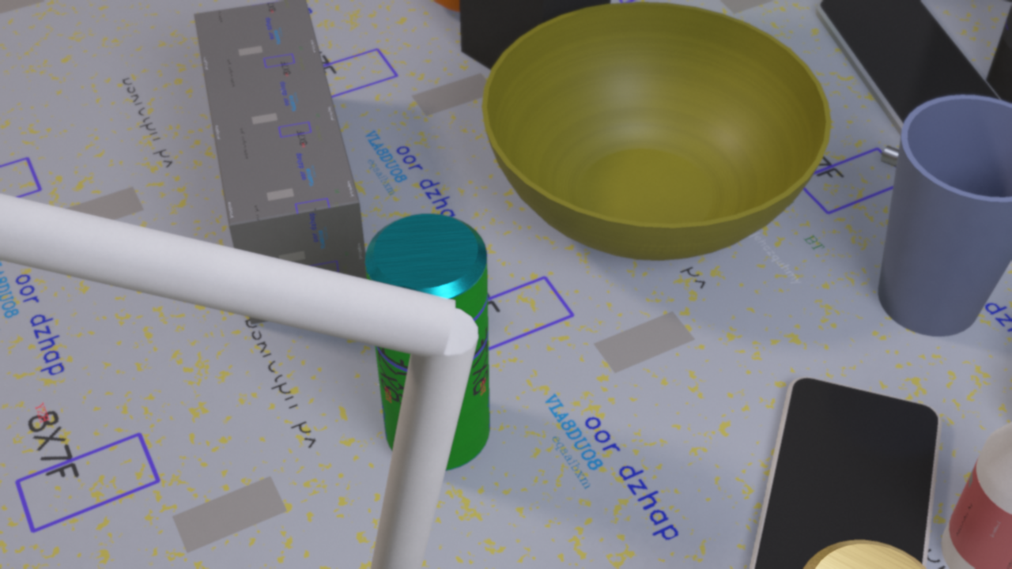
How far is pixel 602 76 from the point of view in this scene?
2.640ft

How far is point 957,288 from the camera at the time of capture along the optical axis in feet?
2.20

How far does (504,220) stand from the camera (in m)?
0.77

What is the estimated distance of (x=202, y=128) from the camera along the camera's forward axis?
82.2cm

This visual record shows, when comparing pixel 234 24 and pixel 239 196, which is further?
pixel 234 24

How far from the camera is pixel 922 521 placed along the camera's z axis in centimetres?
61.8

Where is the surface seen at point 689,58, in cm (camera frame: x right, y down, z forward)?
(11.2, -13.9, 80.0)

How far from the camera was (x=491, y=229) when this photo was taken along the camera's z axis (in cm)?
76.1

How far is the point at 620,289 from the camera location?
2.393ft

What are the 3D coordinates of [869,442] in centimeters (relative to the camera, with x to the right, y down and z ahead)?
(18.0, 7.8, 64.9)

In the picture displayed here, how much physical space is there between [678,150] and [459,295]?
0.29 m

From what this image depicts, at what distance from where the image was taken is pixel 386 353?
588 mm

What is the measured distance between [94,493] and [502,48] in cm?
37.7

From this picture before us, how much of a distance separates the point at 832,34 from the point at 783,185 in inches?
7.45

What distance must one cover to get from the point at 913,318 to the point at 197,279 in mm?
539

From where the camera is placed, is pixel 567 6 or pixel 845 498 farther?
pixel 567 6

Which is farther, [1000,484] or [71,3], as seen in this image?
[71,3]

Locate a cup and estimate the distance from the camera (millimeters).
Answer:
(946,223), 636 millimeters
